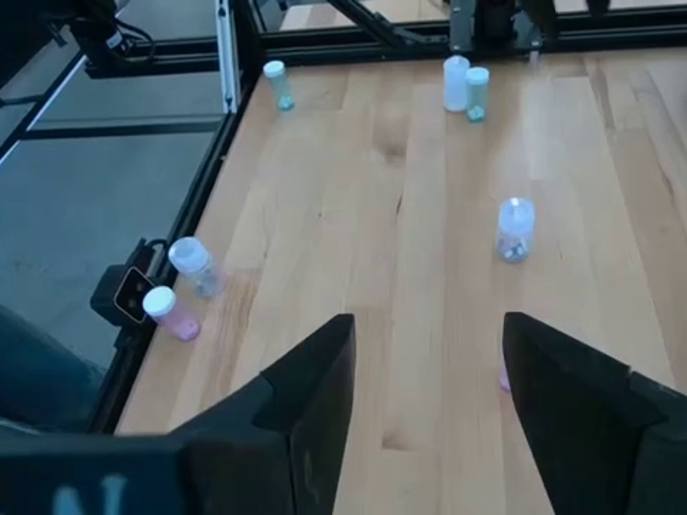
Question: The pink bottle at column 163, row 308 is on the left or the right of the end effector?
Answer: left

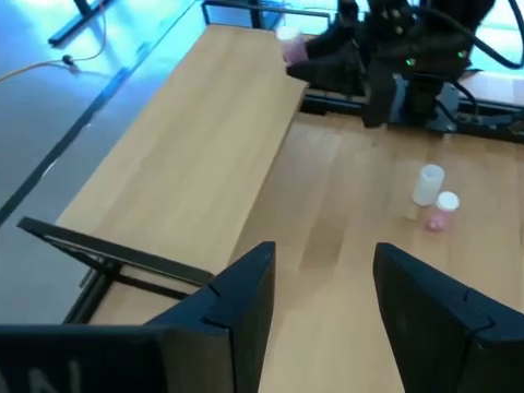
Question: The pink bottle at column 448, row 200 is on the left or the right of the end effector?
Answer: right

